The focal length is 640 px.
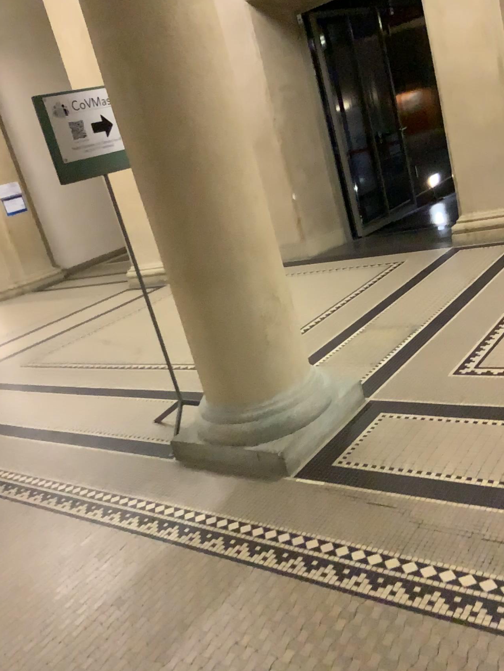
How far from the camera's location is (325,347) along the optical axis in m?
4.14

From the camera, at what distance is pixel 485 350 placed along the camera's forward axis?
3412 mm

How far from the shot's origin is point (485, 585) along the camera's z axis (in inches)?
72.3

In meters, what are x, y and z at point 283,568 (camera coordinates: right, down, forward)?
(0.11, 0.79, 2.17)

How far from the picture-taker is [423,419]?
2.87 meters

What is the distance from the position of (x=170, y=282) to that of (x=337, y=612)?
60.6 inches

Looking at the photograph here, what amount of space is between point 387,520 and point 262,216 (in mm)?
1371

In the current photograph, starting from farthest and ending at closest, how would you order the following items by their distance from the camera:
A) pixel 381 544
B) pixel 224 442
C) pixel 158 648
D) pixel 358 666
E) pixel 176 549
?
pixel 224 442, pixel 176 549, pixel 381 544, pixel 158 648, pixel 358 666

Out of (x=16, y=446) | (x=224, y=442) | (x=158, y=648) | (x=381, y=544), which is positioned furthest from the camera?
(x=16, y=446)

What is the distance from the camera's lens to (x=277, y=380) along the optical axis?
9.50 ft

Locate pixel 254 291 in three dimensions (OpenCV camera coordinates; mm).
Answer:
(9, -193, 2786)

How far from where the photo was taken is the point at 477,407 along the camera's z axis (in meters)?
2.83

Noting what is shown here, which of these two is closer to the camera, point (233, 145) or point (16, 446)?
point (233, 145)

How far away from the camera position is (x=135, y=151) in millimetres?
2652

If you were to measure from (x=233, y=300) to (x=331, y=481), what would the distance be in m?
0.87

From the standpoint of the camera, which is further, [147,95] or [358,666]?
[147,95]

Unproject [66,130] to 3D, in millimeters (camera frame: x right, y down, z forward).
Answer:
(-879, -971, 3020)

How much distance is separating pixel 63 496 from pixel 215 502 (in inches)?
35.5

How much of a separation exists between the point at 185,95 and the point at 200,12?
0.32m

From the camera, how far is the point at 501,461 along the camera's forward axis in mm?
2394

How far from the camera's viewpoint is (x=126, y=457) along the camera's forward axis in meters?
3.40

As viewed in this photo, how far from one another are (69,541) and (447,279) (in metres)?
3.43
